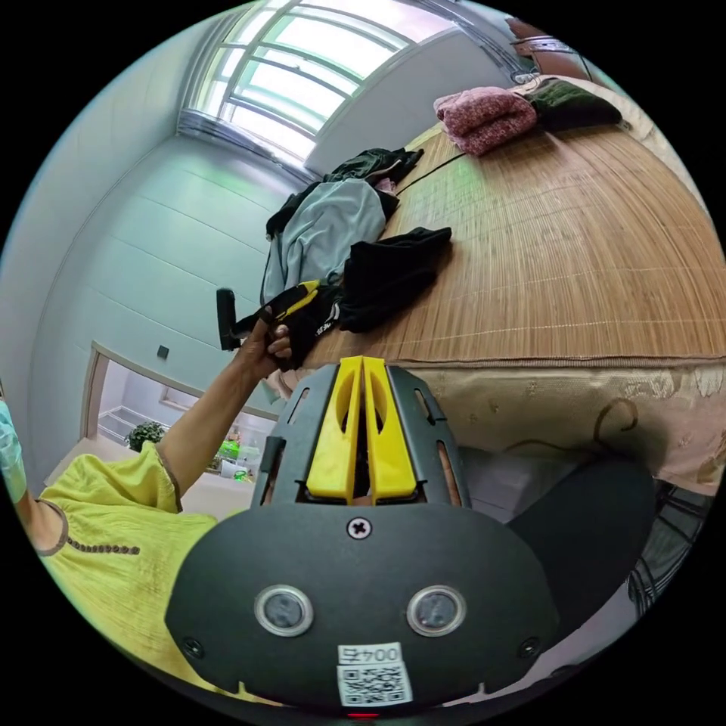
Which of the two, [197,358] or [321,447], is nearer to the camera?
[321,447]

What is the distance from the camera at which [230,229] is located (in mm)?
1665

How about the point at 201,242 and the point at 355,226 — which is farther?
the point at 201,242

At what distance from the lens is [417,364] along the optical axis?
0.31 metres

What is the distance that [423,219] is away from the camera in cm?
47.2

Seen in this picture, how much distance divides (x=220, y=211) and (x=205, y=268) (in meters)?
0.70

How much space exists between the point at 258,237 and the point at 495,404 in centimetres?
253.9

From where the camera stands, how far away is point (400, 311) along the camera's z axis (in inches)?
15.60

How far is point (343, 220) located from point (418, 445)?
33.45 inches

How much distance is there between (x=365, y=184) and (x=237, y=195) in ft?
7.02

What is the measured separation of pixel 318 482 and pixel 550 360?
0.777 feet

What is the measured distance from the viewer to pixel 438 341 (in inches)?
11.71

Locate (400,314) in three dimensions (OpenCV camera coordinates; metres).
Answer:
(0.073, -0.102, 0.394)

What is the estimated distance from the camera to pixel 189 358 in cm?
155.7

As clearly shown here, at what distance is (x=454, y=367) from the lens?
26.2 cm

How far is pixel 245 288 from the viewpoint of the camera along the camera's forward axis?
1.84 metres

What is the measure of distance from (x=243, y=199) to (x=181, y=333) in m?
1.62

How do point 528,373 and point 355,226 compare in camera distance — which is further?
point 355,226

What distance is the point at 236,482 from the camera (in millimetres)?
2207

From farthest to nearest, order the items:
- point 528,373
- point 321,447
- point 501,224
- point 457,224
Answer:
point 457,224, point 501,224, point 528,373, point 321,447

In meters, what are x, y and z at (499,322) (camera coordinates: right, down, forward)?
(0.172, -0.057, 0.228)

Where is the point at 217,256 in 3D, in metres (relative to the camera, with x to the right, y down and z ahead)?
(-1.450, -1.106, 1.633)

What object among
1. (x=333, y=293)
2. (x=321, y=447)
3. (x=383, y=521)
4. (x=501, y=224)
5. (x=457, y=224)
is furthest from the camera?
(x=333, y=293)
